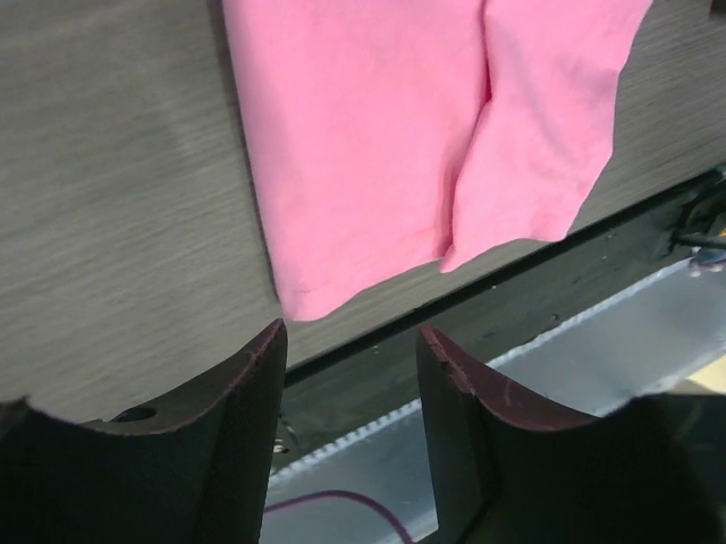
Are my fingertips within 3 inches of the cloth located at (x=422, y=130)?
No.

